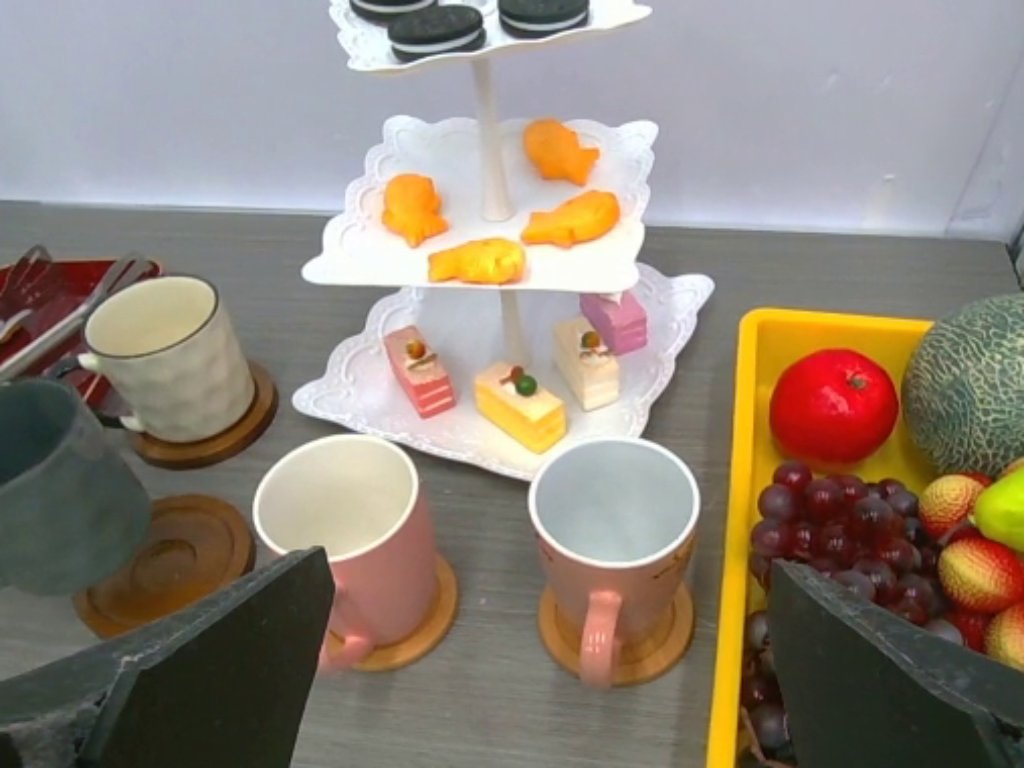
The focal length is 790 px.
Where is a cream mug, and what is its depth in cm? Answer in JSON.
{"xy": [162, 372], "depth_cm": 50.1}
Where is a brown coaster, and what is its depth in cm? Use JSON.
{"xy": [198, 548], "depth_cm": 49.8}
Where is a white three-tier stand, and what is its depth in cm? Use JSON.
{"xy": [477, 326], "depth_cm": 63.2}
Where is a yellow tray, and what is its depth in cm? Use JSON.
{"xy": [778, 336], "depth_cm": 53.9}
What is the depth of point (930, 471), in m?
0.507
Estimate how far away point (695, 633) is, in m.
0.450
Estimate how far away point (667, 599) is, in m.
0.399
